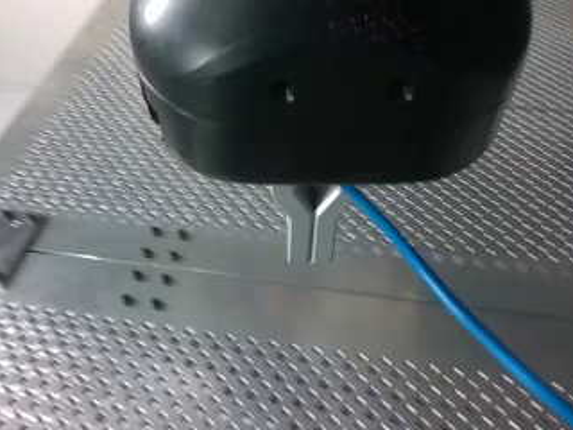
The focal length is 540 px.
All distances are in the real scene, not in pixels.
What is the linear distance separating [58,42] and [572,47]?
1.507 meters

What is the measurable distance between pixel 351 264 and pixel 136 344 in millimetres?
223

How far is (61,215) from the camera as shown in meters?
0.605

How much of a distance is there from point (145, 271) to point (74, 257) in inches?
3.20

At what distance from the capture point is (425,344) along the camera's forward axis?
1.598 feet

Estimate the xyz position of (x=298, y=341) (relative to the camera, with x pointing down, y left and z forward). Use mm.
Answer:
(115, -11, 491)

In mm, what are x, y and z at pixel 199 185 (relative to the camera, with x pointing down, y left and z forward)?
(-35, 102, 635)

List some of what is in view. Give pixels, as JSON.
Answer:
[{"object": "blue cable", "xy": [439, 296]}]

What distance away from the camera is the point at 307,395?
45.5 centimetres

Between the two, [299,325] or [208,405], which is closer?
[208,405]

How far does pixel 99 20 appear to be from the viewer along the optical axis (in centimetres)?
91.5

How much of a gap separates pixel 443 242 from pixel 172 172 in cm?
32.0

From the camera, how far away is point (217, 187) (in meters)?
0.633

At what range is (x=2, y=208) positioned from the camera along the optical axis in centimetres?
61.2

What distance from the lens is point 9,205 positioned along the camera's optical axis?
24.34 inches

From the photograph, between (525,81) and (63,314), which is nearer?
(63,314)

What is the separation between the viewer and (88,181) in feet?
2.112

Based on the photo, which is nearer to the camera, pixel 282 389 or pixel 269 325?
pixel 282 389
